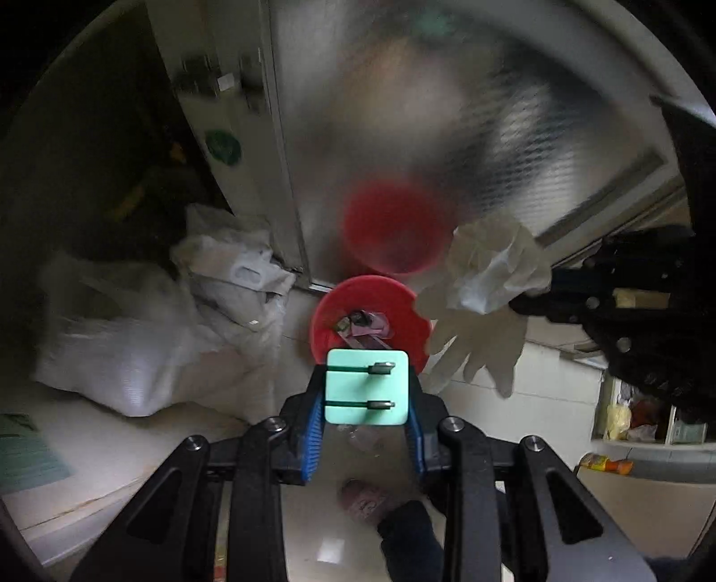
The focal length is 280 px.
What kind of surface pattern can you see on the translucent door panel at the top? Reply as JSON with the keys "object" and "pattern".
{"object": "translucent door panel", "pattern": "a repeating grid-like texture"}
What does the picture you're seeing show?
My gripper is holding a pale green two-pronged plug above a red container on a tiled floor, with white plastic bags to the left, a textured translucent door panel behind and a pale glove to the right.
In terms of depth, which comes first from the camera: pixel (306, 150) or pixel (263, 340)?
pixel (306, 150)
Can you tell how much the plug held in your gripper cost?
No, I can't tell its price from the photo.
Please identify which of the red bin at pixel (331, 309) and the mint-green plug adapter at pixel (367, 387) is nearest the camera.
the mint-green plug adapter
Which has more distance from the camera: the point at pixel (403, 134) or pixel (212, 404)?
pixel (212, 404)
